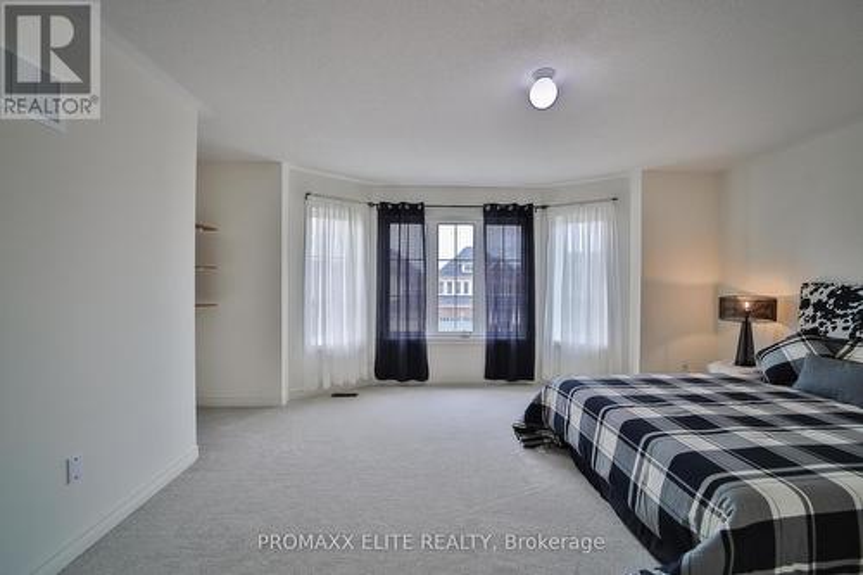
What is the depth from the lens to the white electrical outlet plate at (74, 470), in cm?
187.5
